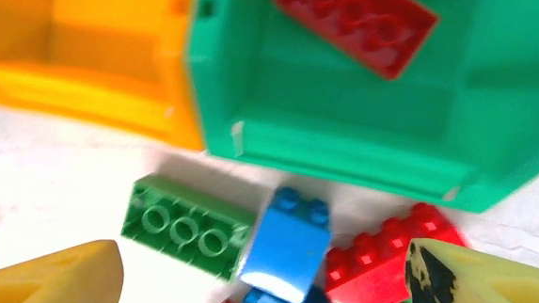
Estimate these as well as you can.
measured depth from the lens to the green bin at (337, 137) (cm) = 14.6
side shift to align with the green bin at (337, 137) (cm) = 3.0 to the right
